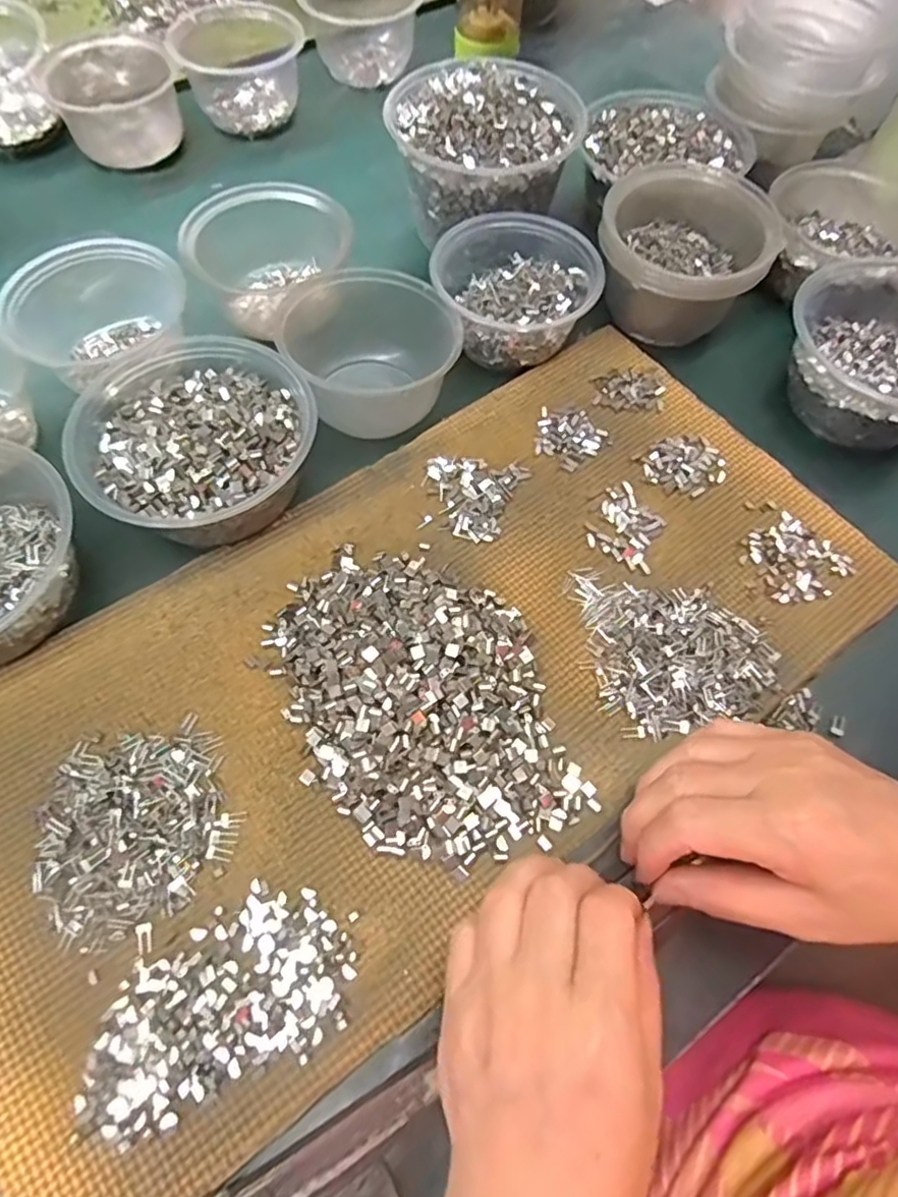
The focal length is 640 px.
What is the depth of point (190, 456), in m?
0.36
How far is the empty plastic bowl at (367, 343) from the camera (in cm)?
43.2
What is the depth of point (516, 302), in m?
0.43
